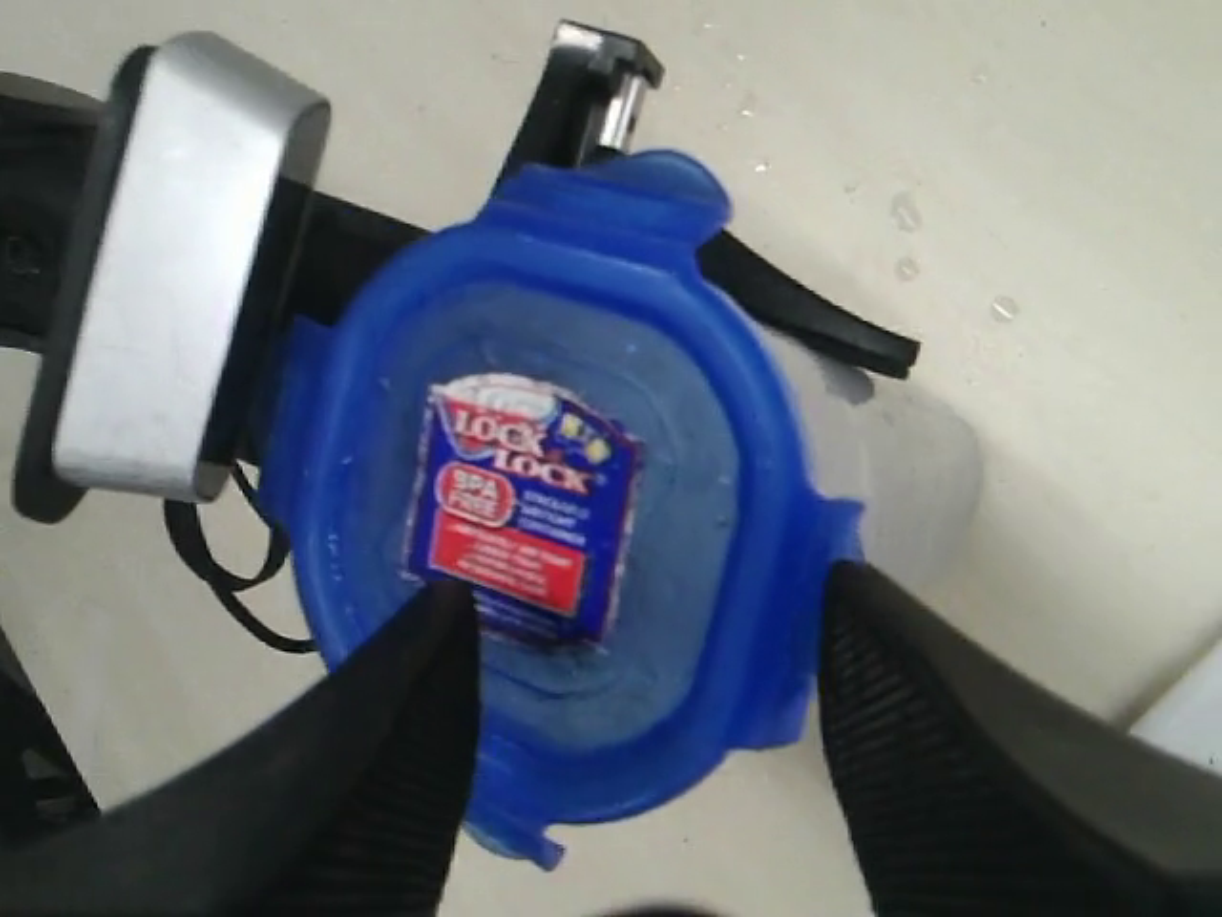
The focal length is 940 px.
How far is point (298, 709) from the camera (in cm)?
8.3
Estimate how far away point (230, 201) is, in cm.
14.3
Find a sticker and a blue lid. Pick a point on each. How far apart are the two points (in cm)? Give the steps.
Sticker: pixel (524, 495), depth ≈ 13.4 cm
Blue lid: pixel (545, 419), depth ≈ 13.3 cm
Gap in the image plane ≈ 1.1 cm
Depth gap = 13.4 - 13.3 = 0.1 cm
Straight-line distance = √(gap in the image plane² + depth gap²) = √(1.1² + 0.1²) = 1.1 cm
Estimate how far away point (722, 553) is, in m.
0.121
